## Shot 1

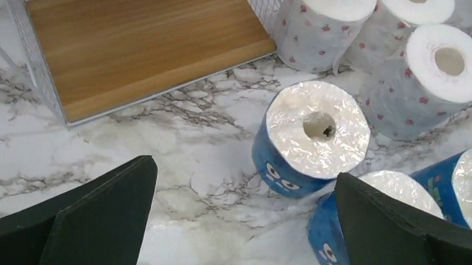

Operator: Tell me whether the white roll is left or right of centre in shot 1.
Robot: Right.
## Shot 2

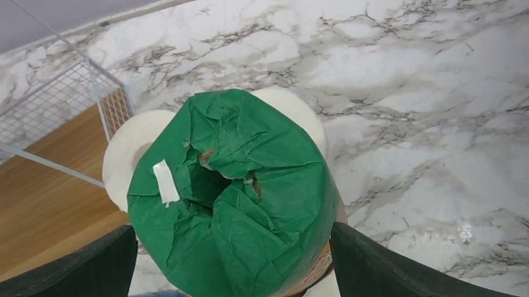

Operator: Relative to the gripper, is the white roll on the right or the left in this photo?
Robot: Left.
